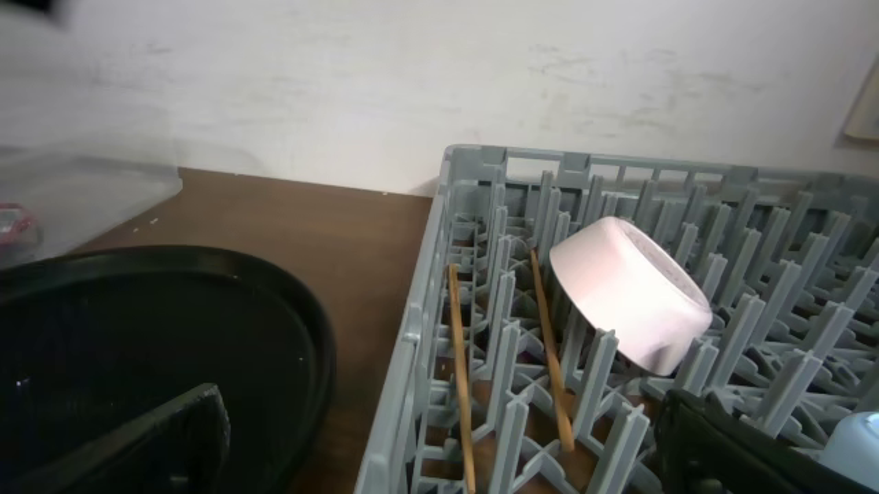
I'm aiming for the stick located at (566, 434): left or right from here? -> Right
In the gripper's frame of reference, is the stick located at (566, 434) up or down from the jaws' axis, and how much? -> Down by 15.0 cm
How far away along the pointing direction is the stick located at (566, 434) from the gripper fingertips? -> 13.1 cm
